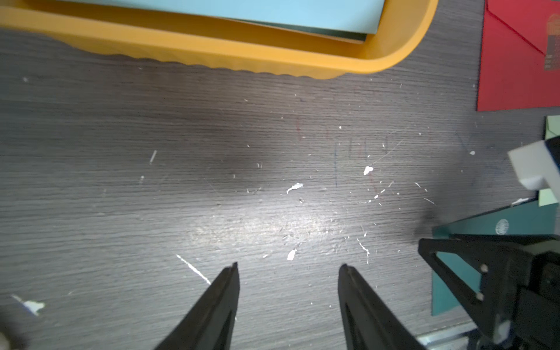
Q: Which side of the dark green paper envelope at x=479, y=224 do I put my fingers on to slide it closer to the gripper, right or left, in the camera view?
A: right
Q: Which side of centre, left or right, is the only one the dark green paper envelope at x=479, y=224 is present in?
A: right
